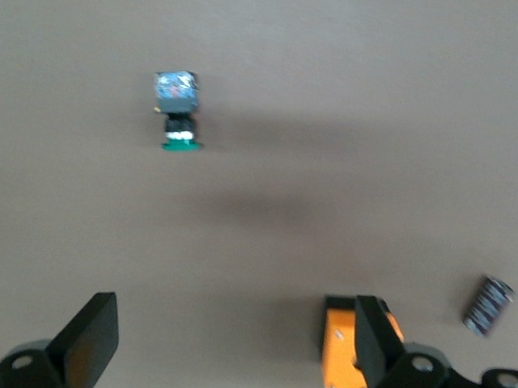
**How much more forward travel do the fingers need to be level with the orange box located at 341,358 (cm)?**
23.9cm

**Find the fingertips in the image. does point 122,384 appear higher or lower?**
lower

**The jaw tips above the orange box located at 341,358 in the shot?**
yes

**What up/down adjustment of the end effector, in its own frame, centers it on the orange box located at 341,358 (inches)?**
down 7.1in

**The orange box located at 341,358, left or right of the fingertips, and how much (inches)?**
right 3.6in

